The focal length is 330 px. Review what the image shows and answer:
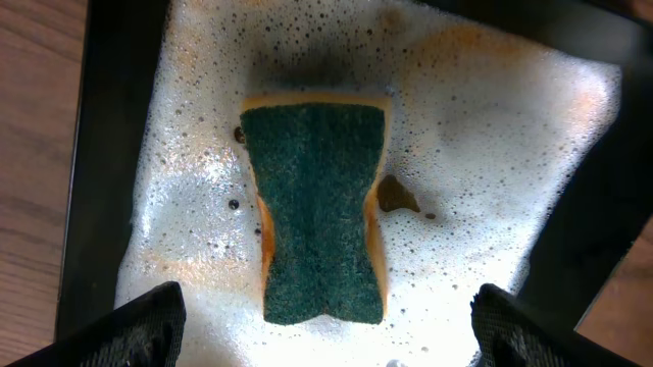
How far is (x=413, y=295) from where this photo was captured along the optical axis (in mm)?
161

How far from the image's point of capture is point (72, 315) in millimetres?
168

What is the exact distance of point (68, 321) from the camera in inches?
6.65

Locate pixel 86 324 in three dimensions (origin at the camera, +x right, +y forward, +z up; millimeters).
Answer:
(-125, 169, -73)

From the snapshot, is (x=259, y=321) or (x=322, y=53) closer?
(x=322, y=53)

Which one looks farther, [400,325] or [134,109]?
[400,325]

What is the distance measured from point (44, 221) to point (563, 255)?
0.247 m

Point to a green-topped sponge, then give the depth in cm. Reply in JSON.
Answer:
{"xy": [317, 213], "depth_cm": 12.2}

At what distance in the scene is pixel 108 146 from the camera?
0.142m

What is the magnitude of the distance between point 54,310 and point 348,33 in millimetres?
197

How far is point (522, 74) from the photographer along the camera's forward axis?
133 mm

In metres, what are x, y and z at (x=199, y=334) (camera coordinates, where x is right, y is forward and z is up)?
(-0.066, 0.167, -0.077)

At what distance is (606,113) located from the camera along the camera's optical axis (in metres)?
0.139

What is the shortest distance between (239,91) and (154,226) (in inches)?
2.93

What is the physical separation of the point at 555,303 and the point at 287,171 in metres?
0.154

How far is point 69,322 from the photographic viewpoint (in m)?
0.169

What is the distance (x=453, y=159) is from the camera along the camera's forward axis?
0.142 meters

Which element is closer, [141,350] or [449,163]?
[141,350]
